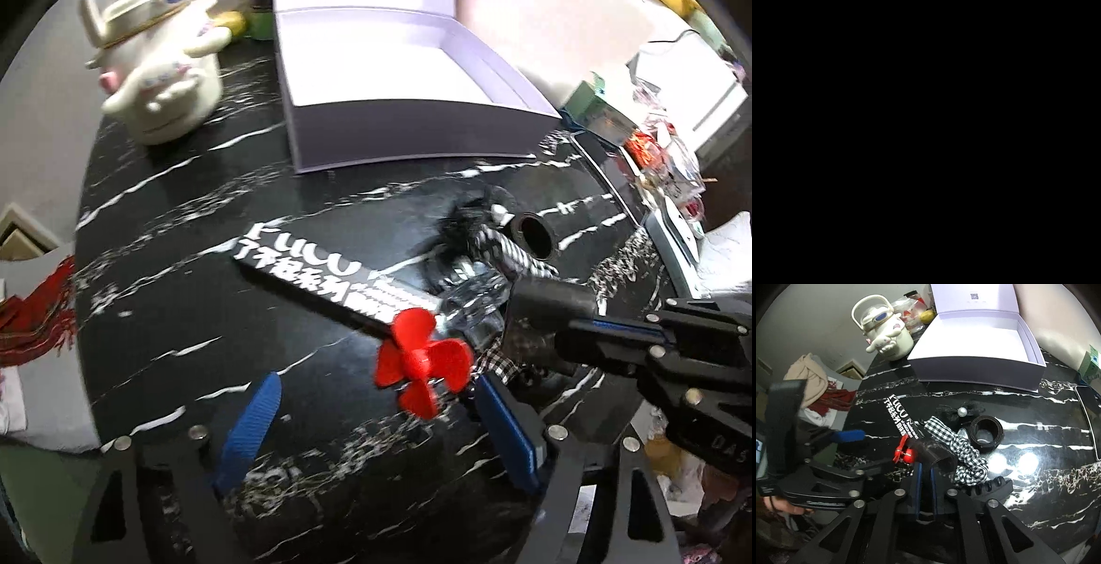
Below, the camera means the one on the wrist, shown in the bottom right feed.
Prompt: how far apart pixel (942, 324) and the table located at (1036, 478)
Use centimeters. Tell me briefly.
Response: I get 40.8 cm.

Prompt: How much is the distance from pixel (959, 320) to pixel (837, 397) (centimeters)? Tell me briefly.
Response: Best guess: 81.0 cm.

Prompt: Does pixel (1004, 494) lie farther from the camera than pixel (1002, 390)? Write 1 for yes and 0 for no.
Response: 0

Prompt: Does pixel (959, 320) appear closer to the camera than the table located at (1036, 478) in this picture? Write 1 for yes and 0 for no.
Response: 0

Prompt: Is pixel (959, 444) nearer to the camera than pixel (951, 384), or the other way round? Tell me briefly.
Response: The nearer one is pixel (959, 444).

Prompt: Does pixel (837, 397) sit beyond the 49 cm mark from the camera? Write 1 for yes and 0 for no.
Response: 1

Prompt: For the log: distance between pixel (959, 444) and pixel (1004, 494) (centimeters)? Tell me briefly.
Response: Estimated: 7.9 cm.

